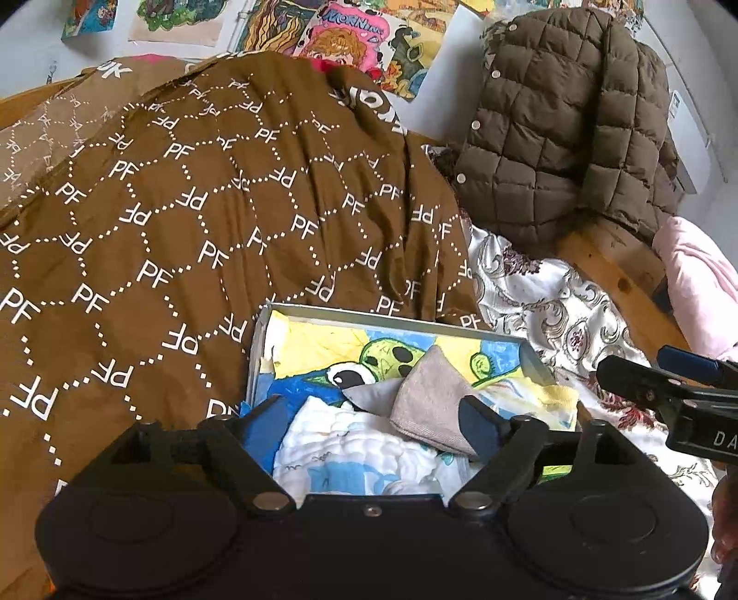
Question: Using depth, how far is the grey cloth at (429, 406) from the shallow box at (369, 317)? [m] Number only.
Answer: 0.147

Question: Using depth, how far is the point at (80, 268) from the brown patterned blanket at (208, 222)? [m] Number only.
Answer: 0.147

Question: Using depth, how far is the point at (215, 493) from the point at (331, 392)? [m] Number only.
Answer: 0.277

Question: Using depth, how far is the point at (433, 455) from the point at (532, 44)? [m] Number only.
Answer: 0.806

